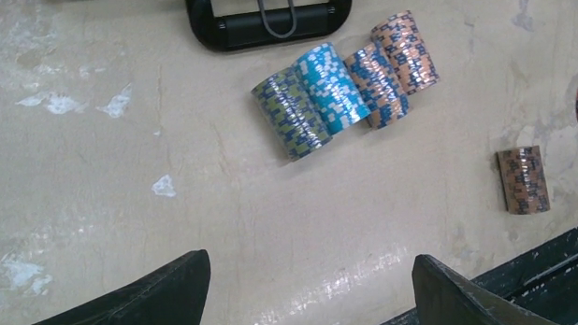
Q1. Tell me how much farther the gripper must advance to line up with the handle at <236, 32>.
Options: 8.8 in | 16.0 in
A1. 8.8 in

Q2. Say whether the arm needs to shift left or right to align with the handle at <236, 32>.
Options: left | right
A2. left

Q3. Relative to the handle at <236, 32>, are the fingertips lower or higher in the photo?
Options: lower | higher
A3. lower

